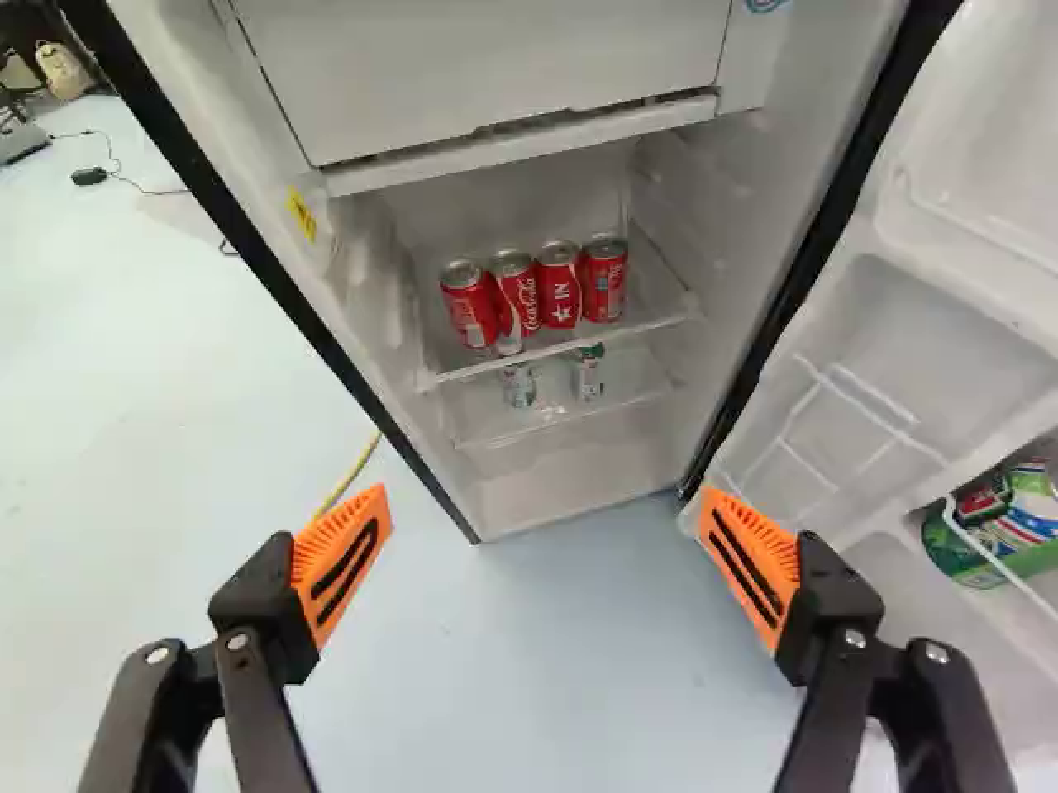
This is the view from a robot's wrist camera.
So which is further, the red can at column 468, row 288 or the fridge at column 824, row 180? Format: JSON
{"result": "red can"}
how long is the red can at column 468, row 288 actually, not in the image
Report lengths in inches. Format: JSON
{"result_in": 4}
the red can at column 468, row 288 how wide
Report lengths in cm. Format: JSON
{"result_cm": 6}
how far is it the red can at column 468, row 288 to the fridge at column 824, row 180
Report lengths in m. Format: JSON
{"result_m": 0.35}
